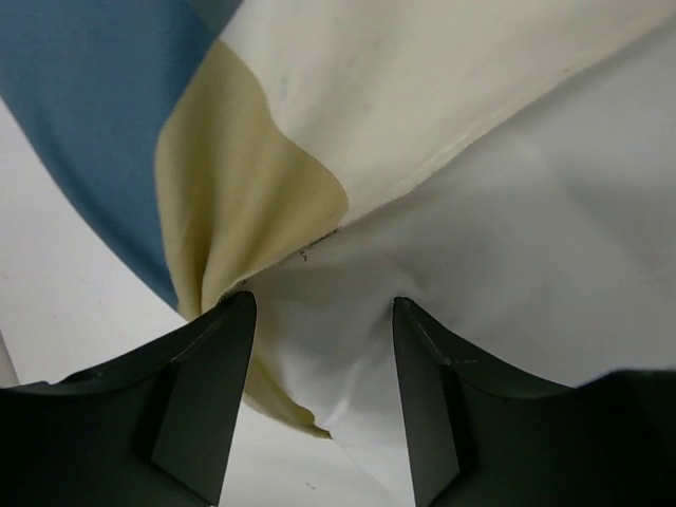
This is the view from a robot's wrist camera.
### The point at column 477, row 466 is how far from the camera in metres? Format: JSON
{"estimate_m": 0.062}

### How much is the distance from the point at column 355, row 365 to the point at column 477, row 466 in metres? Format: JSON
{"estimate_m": 0.096}

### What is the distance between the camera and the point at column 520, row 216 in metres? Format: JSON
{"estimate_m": 0.126}

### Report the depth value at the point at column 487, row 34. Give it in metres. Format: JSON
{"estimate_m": 0.106}

